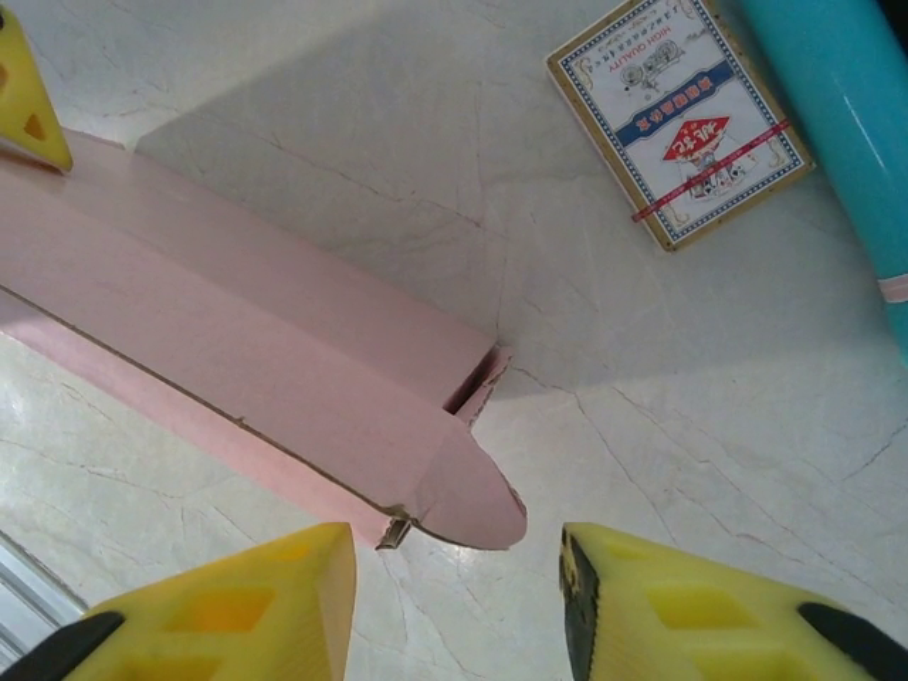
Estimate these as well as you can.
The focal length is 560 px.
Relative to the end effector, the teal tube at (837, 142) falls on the right.
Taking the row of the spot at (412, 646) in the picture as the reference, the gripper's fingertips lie above it.
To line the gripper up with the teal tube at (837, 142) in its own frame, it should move 0.131 meters to the right and 0.051 meters up.
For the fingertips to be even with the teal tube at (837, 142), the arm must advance 0.132 meters.
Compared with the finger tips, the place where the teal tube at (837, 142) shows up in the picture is higher.
